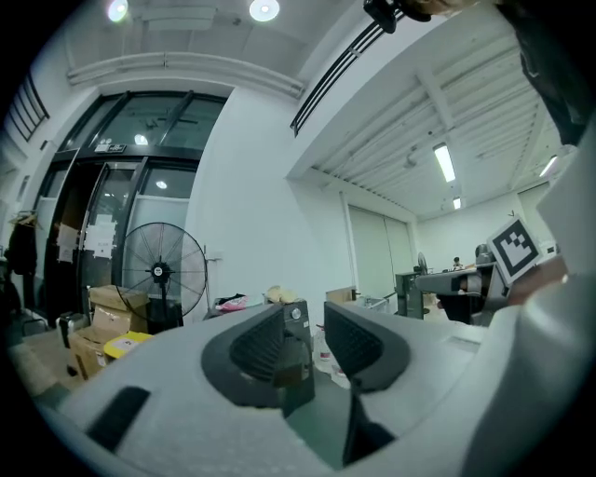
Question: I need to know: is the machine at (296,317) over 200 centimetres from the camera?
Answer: No

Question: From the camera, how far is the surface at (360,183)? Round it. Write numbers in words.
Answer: Two hundred fifty-five centimetres

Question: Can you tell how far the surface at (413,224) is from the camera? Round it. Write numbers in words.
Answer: Four hundred nineteen centimetres

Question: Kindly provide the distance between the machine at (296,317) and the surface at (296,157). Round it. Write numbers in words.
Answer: One hundred seventy-one centimetres

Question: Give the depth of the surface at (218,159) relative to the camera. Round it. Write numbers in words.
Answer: One hundred forty-seven centimetres

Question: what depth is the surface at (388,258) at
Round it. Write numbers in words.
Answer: Three hundred eleven centimetres

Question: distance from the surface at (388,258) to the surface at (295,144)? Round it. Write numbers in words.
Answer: Three hundred nineteen centimetres

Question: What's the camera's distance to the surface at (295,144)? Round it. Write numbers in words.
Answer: One hundred sixty-eight centimetres

